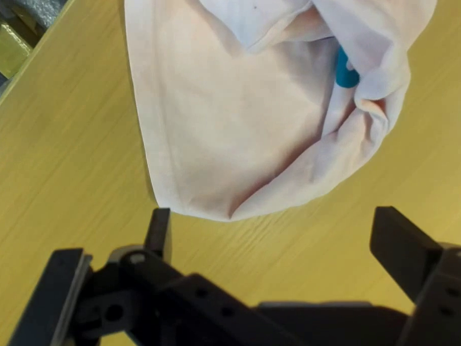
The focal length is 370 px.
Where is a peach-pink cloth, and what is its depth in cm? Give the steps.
Position in the image: (237, 111)
Endpoints: (137, 111), (400, 111)
Apparent size = 400 − 137 = 263 px
True size ≈ 18.8 cm
Distance = focal length × true size / apparent size = 370 × 18.8 / 263 = 26.4 cm
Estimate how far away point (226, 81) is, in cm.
26.4
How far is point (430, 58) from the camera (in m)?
0.294
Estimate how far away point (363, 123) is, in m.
0.272
